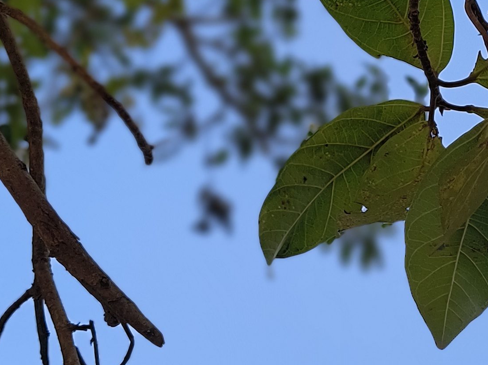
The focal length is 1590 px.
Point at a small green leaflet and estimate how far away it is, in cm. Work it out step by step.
Pixel: (467, 248)
Edges: (435, 340), (478, 128)
Apparent size = √((478 − 435)² + (340 − 128)²) = 216 px
True size ≈ 9.5 cm
Distance = focal length × true size ÷ apparent size = 1590 × 9.5 ÷ 216 = 69.9 cm
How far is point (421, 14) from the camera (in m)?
0.707
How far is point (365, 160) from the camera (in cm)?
72.0
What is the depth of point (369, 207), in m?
0.719
